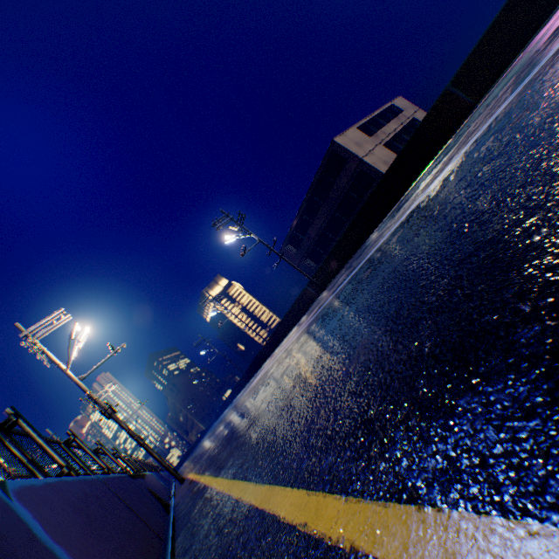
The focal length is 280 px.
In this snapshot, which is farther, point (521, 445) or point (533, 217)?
point (533, 217)

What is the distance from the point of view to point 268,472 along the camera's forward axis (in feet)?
6.61

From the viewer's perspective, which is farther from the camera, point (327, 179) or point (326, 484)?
point (327, 179)

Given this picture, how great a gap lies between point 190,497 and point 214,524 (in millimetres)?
3696

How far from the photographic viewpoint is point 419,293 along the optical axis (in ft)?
5.92

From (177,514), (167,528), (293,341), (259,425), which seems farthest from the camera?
(293,341)

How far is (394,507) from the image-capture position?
78cm

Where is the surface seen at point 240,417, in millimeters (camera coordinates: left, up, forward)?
(1121, -3968, 8062)

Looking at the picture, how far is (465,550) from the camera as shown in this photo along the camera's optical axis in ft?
1.78

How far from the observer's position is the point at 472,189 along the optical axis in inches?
95.2

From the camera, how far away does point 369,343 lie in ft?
6.56

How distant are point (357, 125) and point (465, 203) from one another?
29.2m

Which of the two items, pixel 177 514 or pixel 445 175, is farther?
pixel 177 514

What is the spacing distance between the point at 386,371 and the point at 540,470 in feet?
2.99

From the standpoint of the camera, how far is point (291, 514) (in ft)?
4.20

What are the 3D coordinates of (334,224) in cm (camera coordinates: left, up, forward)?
(-590, 581, 2975)

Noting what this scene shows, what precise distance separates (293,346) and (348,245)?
32.4 ft

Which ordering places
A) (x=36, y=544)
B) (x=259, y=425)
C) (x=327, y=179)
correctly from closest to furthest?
(x=36, y=544) < (x=259, y=425) < (x=327, y=179)

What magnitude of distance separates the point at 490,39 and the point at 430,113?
2.48m

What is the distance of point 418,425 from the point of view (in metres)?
0.92

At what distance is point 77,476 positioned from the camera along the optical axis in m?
3.10

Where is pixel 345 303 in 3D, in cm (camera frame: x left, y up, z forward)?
(-113, -41, 477)

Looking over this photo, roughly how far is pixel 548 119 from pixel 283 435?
3.07m
